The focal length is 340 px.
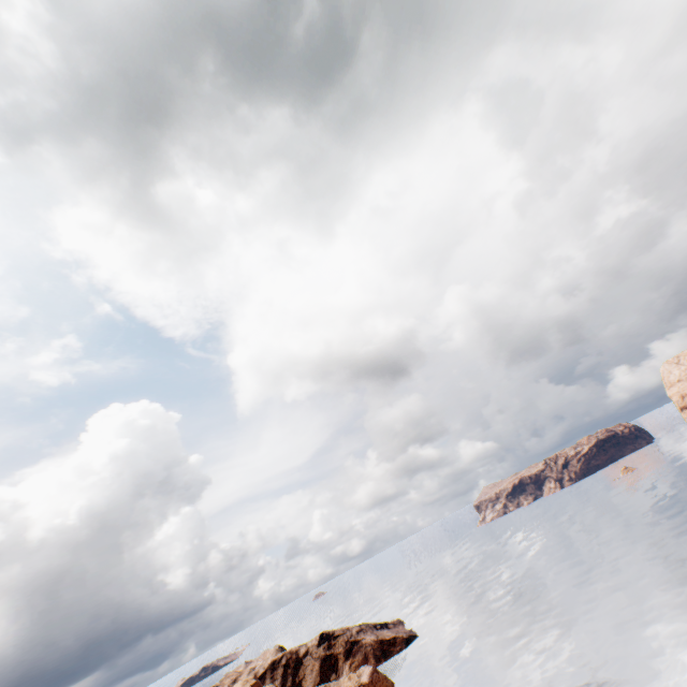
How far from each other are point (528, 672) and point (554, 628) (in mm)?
10350

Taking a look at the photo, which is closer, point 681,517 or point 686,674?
point 686,674

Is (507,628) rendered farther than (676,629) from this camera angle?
Yes

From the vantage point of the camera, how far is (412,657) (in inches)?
2704

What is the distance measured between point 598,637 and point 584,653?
11.3ft

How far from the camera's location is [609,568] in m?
61.8

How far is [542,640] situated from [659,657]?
18482 mm

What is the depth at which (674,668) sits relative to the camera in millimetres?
33750

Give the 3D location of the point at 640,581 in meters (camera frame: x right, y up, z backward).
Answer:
(45.15, -36.17, -52.25)

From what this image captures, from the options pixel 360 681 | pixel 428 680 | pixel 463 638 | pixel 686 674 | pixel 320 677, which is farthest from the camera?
pixel 320 677

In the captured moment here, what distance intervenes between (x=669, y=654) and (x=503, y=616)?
35327 millimetres

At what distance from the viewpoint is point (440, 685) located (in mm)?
53094

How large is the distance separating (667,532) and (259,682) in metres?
87.7

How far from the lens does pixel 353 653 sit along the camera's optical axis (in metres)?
76.5

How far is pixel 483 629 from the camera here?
211 feet

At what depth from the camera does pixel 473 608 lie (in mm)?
77438

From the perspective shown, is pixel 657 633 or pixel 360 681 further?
pixel 360 681

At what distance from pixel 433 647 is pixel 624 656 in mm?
40970

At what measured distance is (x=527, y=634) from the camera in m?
54.2

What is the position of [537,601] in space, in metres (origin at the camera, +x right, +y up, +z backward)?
(36.03, -48.01, -63.88)

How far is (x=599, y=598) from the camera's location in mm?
53594

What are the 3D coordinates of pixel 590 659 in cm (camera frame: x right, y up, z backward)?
(2965, -3788, -4116)

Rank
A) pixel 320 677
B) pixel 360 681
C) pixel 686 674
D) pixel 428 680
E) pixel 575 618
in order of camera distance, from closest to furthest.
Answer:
pixel 686 674
pixel 360 681
pixel 575 618
pixel 428 680
pixel 320 677
